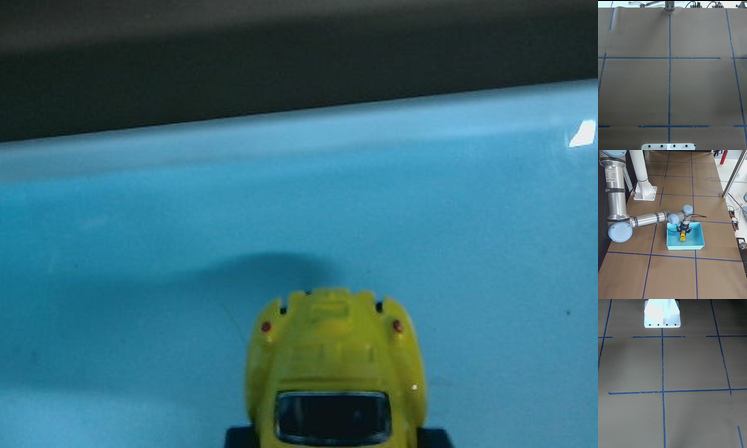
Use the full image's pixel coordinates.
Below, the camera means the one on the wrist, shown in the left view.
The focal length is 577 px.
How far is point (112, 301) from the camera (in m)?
0.184
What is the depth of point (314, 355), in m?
0.129
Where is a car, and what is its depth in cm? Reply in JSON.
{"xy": [333, 373], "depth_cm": 12.4}
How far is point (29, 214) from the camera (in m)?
0.180
